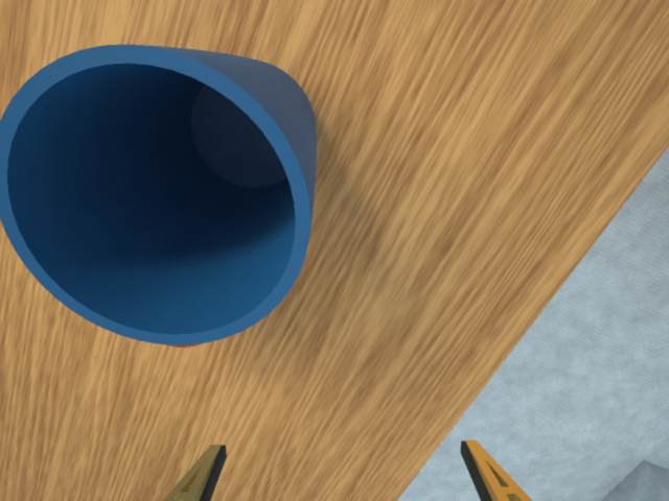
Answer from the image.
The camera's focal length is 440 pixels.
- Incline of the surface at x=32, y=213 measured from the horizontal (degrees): 89
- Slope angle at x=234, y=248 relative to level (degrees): 88
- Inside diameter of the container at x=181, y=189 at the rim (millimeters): 93
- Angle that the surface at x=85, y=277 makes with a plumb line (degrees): 1
